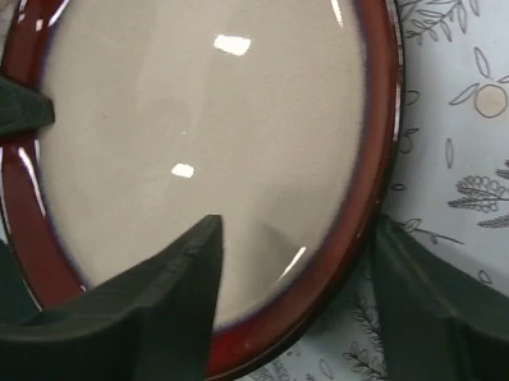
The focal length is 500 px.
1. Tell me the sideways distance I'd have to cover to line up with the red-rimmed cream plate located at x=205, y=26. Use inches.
1.4 in left
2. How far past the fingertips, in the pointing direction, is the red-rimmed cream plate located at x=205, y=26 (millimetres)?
77 mm
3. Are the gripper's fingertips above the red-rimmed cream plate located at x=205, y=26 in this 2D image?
no
